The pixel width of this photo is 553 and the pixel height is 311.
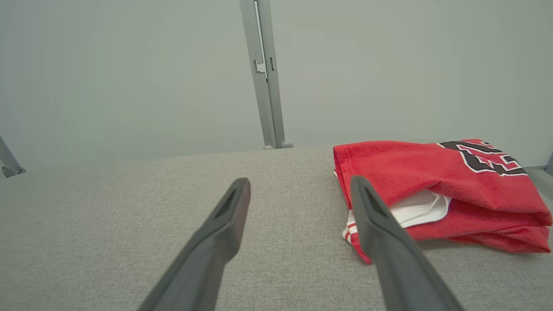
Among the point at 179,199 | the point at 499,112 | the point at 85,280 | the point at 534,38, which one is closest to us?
the point at 85,280

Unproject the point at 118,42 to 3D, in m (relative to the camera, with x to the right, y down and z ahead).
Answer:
(-0.426, -0.308, 0.702)

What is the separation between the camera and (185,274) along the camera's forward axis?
0.067 metres

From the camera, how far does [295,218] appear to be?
11.87 inches

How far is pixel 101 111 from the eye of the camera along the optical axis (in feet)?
2.627

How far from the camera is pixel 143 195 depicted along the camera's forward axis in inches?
15.38

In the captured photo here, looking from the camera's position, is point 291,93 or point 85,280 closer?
point 85,280

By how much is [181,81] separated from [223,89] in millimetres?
122

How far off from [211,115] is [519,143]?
0.981m

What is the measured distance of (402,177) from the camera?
0.251 metres

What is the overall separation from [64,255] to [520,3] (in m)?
1.041

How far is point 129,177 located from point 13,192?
0.812 ft

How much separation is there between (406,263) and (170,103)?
80.9cm

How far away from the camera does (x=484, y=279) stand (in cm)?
20.7

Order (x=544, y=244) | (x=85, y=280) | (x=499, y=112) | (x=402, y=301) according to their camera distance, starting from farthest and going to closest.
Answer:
(x=499, y=112), (x=85, y=280), (x=544, y=244), (x=402, y=301)

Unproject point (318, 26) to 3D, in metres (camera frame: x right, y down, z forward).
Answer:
(0.111, -0.337, 0.657)

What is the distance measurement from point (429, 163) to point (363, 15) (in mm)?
526

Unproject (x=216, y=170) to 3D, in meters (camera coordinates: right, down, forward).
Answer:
(-0.101, 0.026, 0.438)

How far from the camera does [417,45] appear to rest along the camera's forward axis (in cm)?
65.1

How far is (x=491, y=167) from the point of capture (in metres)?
0.255

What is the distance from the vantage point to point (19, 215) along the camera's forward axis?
0.398m

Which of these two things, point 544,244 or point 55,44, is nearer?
point 544,244

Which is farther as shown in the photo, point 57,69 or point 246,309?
point 57,69
